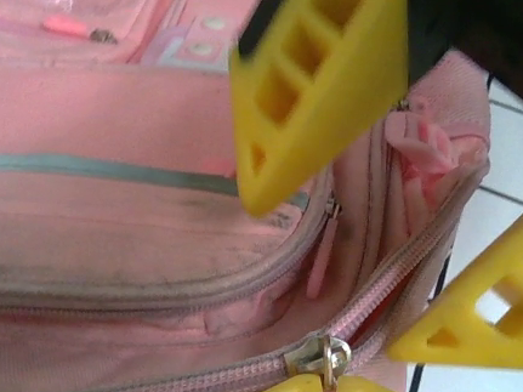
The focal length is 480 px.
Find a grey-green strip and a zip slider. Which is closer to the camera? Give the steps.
Grey-green strip: pixel (32, 164), depth ≈ 16.0 cm
Zip slider: pixel (323, 356), depth ≈ 10.0 cm
Comparison: 10.0 < 16.0
Answer: zip slider
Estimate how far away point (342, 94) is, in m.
0.105
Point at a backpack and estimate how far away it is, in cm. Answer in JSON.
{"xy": [113, 301], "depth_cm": 13.3}
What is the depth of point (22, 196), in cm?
15.1
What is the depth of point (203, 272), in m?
0.141
